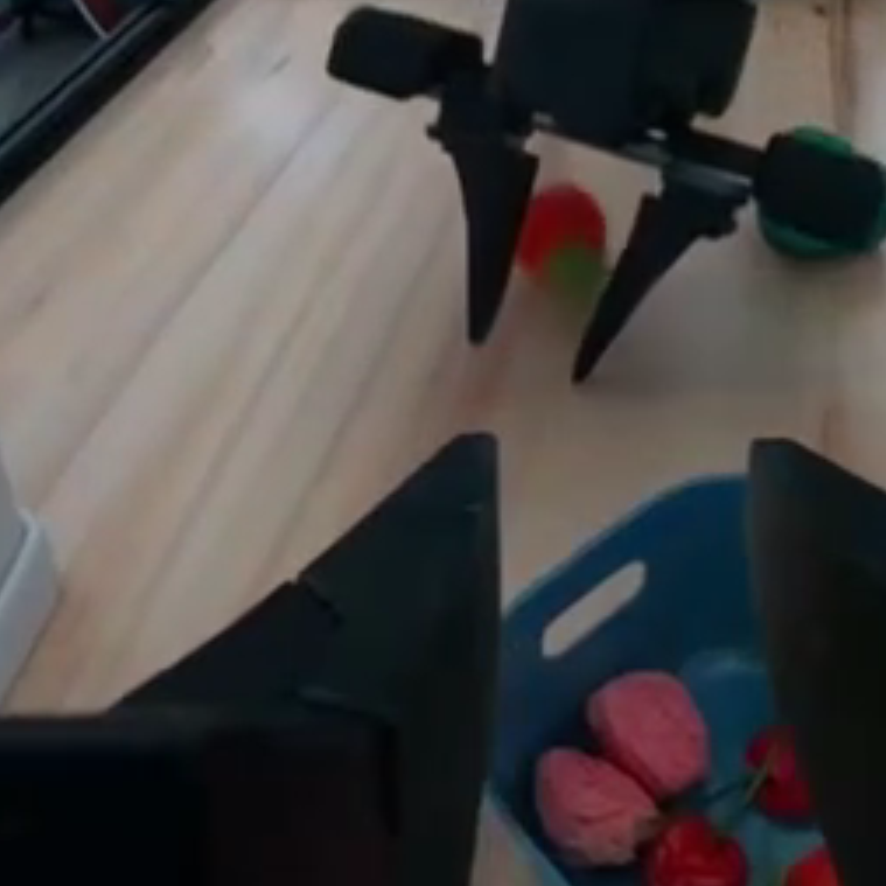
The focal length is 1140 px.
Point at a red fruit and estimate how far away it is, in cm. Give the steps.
Location: (698, 863)
Edge pixels: (641, 861), (742, 856)
Apparent span = sqrt((742 - 641)^2 + (861 - 856)^2) = 101 px
Real span ≈ 2.2 cm
Distance from the camera = focal length * real span / apparent span = 1140 * 2.2 / 101 = 24.8 cm
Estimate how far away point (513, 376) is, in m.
0.41
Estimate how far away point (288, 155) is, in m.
0.55
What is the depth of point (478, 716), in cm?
8.8
